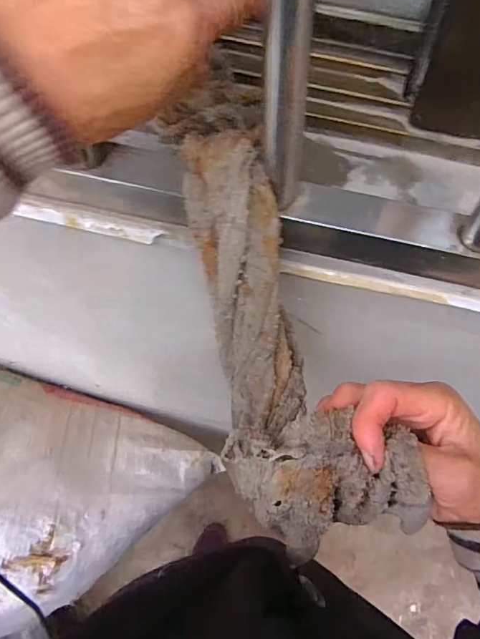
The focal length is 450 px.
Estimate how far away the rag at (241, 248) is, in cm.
27.3
